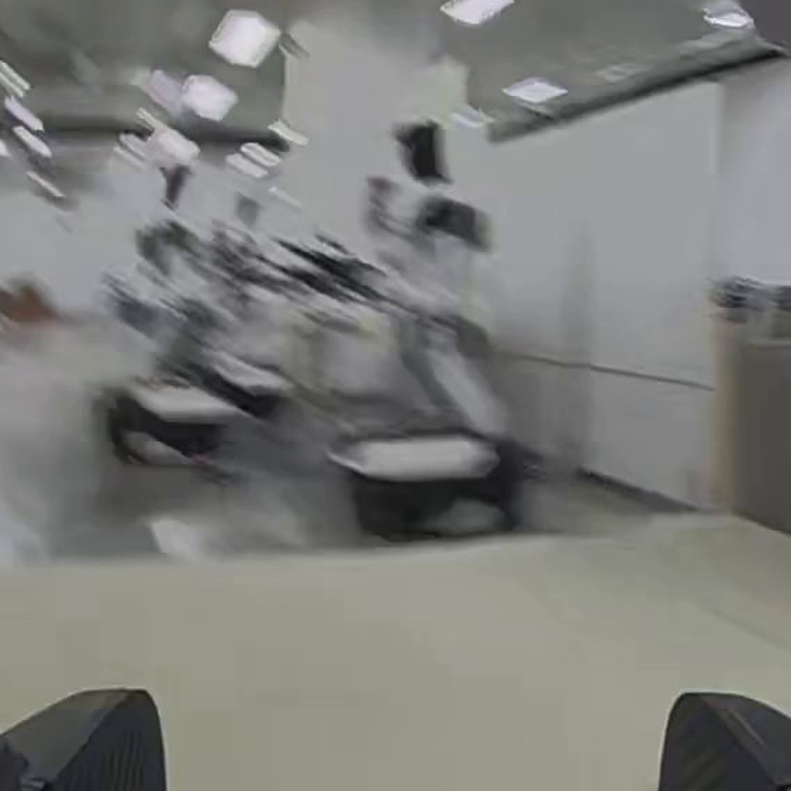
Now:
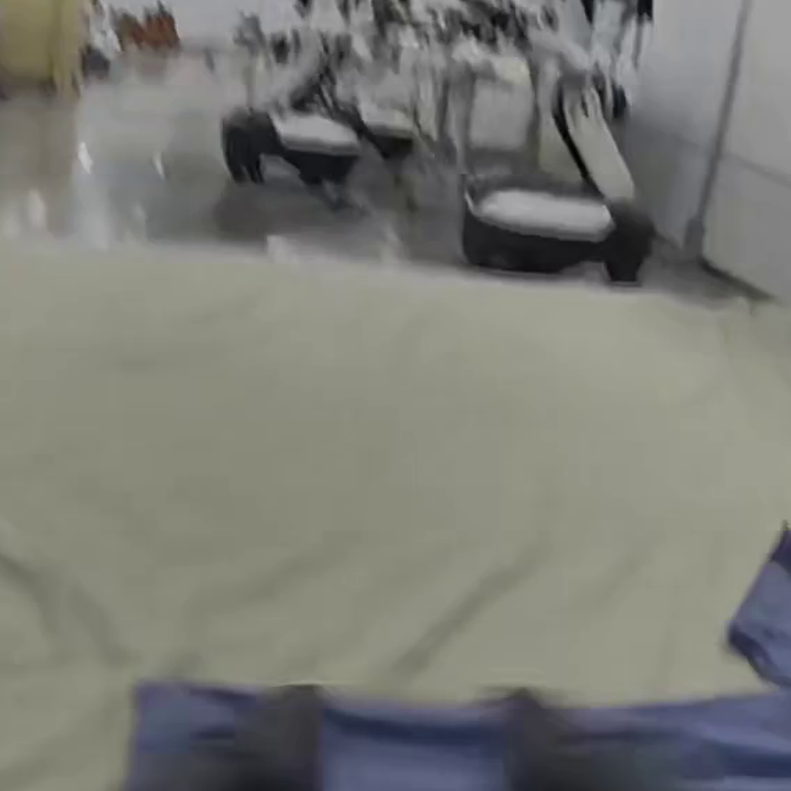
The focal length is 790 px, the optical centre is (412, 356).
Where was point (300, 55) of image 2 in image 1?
[161, 323]
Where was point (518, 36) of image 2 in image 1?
[363, 286]
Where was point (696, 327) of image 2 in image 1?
[568, 571]
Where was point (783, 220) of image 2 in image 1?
[650, 418]
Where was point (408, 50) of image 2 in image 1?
[267, 306]
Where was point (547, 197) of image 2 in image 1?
[417, 441]
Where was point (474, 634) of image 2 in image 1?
out of view
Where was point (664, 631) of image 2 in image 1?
out of view
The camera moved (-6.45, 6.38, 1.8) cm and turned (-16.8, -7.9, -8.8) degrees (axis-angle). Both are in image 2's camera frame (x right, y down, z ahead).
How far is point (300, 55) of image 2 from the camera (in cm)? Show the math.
Match in image 1: (161, 323)
Lens distortion: too large to triangulate
Depth ≈ 384.9 cm
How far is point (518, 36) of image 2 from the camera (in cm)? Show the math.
Match in image 1: (363, 286)
Lens distortion: too large to triangulate
Depth ≈ 249.8 cm
